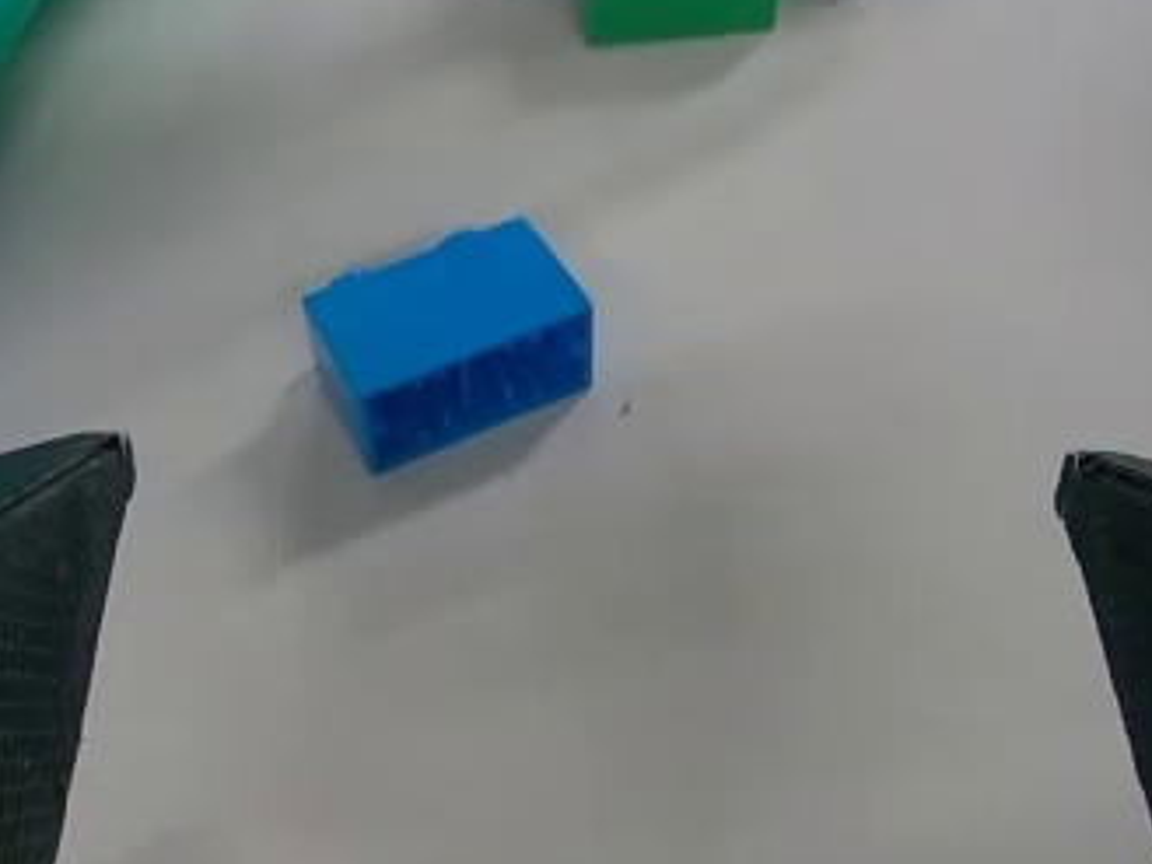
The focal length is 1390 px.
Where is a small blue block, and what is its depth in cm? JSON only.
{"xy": [442, 344], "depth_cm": 17.1}
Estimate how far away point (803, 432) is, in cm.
17.9
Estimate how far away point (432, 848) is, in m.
0.144
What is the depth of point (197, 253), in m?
0.207
